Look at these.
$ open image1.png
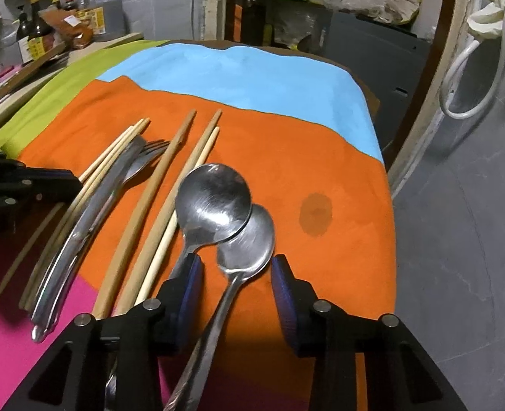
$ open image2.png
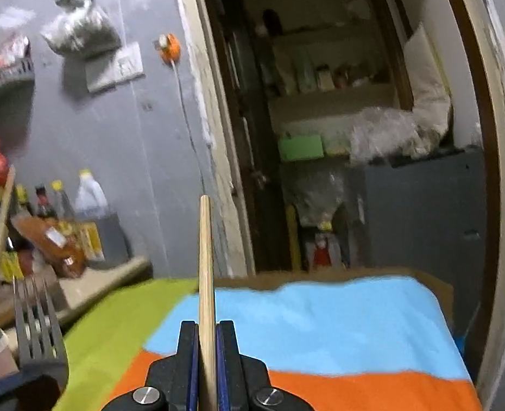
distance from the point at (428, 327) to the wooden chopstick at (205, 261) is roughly 290 millimetres
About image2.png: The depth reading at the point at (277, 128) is 2006 millimetres.
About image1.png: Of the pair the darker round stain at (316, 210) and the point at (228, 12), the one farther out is the point at (228, 12).
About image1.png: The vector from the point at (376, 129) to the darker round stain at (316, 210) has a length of 1090 millimetres.
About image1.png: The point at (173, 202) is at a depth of 131 millimetres.
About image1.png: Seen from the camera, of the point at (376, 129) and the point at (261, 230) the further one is the point at (376, 129).
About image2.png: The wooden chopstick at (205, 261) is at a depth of 153 millimetres.
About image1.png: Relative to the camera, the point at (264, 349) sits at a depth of 93 millimetres.
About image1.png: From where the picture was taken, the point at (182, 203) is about 122 millimetres away.
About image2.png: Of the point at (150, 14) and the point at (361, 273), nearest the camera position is the point at (361, 273).
